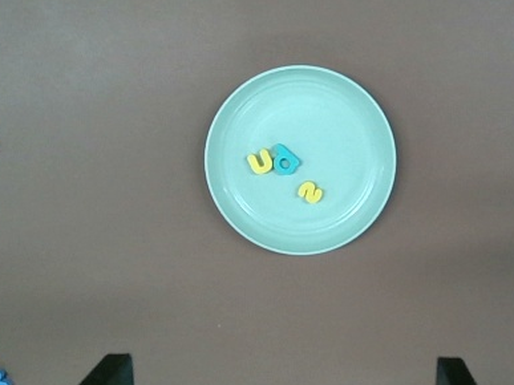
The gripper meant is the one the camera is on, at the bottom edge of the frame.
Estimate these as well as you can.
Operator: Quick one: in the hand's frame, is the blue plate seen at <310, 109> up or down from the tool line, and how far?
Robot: 3.6 inches up
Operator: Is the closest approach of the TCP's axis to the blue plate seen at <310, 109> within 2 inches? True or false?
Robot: False
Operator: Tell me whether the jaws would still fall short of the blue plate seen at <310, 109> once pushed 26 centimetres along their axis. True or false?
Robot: True
